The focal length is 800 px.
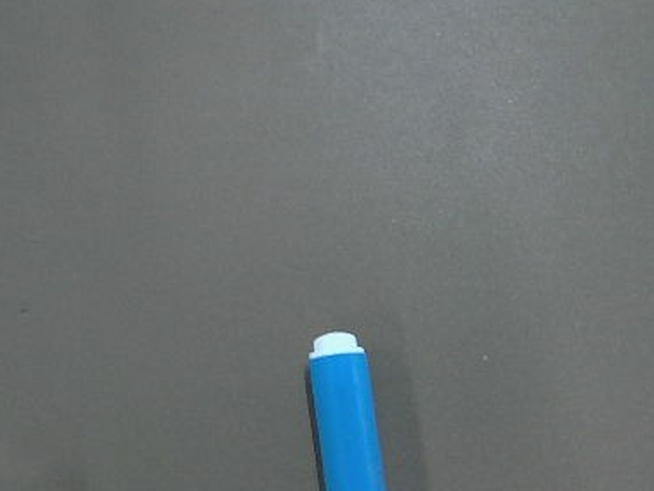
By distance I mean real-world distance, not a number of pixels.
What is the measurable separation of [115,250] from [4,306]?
0.123 feet

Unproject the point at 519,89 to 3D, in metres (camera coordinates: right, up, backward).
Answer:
(0.059, 0.048, -0.252)

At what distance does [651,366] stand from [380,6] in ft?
0.440

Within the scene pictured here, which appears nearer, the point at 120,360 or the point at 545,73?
the point at 120,360

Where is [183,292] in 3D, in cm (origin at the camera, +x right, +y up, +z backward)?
(-4.3, -1.4, -23.7)

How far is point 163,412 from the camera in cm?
22.9

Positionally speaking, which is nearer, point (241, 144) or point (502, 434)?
point (502, 434)

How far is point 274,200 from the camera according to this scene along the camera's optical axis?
0.800ft

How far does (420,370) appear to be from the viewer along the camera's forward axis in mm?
232

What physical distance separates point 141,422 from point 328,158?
0.316 ft

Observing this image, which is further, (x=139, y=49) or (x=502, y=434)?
(x=139, y=49)

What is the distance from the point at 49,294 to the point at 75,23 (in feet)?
0.301

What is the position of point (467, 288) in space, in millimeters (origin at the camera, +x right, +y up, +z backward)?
(40, -12, -237)

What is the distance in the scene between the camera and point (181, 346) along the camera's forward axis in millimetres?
233

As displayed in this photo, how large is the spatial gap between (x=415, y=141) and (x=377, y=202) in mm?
23

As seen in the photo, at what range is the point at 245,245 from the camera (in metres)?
0.240

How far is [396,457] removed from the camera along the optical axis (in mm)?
226

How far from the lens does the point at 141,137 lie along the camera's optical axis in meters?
0.248

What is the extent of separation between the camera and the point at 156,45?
0.840 feet

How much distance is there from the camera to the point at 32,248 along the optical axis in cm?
24.0
